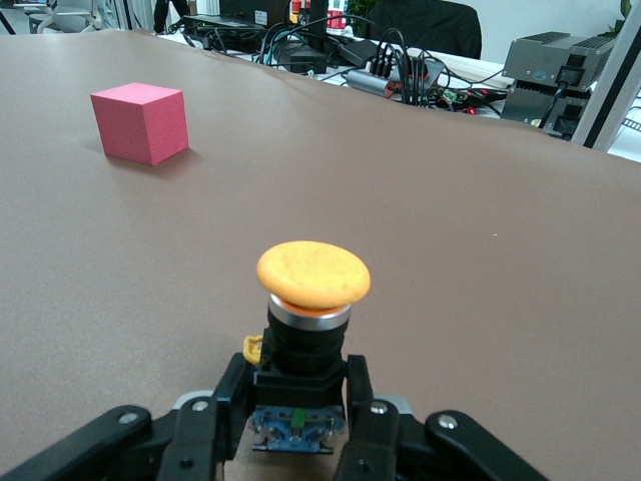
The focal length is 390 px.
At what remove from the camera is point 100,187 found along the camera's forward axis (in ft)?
1.09

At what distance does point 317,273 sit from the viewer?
0.396ft

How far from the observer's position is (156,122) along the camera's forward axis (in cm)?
36.1

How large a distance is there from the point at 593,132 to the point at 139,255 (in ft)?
1.65

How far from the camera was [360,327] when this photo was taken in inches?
8.75

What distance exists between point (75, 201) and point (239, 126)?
0.23 meters

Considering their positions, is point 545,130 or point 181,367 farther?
point 545,130

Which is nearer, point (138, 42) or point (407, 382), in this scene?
point (407, 382)

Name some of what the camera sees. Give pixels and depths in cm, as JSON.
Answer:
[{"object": "round orange cap", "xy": [312, 273], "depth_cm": 12.0}]

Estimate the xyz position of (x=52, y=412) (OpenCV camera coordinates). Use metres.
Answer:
(-0.118, 0.073, 0.167)

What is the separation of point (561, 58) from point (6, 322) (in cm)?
68.2

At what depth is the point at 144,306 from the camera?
223 millimetres

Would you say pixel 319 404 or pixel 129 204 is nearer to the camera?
pixel 319 404

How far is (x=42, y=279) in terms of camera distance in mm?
235

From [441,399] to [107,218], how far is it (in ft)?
0.87

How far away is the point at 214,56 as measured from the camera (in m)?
0.86

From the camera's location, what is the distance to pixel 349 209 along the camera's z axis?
0.33 meters

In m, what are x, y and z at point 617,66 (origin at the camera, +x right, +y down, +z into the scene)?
(0.318, -0.193, 0.418)
